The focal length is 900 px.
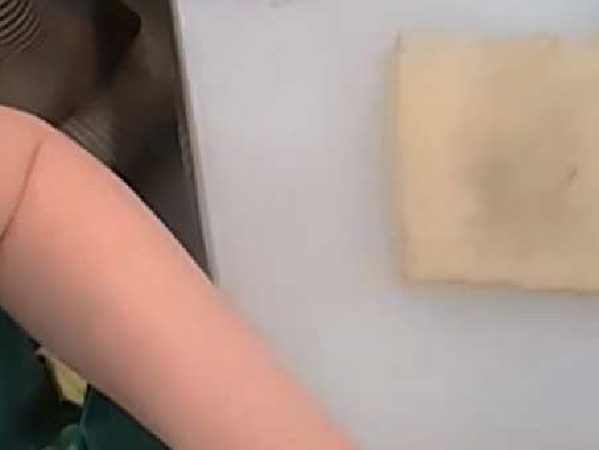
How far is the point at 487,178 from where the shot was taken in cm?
44.9

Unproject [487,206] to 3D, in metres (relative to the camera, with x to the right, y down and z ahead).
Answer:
(0.088, -0.010, 0.443)

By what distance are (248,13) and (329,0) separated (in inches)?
1.75

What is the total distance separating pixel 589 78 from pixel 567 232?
8.9 centimetres

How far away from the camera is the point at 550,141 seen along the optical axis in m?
0.461

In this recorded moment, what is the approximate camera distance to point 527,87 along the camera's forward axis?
473 millimetres

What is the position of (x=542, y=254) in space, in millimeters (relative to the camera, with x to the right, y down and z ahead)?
(112, 13, 440)

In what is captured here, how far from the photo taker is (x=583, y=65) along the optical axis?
483 mm

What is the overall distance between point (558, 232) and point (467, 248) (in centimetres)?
4.4

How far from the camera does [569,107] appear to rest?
0.470 m

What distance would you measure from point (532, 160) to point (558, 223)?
3.4cm

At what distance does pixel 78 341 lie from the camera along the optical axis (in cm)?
34.4

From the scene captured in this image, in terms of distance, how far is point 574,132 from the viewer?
1.523ft

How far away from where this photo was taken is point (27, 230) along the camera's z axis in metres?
0.357

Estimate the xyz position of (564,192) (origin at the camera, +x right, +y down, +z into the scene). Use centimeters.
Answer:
(12.4, -1.7, 45.0)

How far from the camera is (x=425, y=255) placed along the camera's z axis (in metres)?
0.435
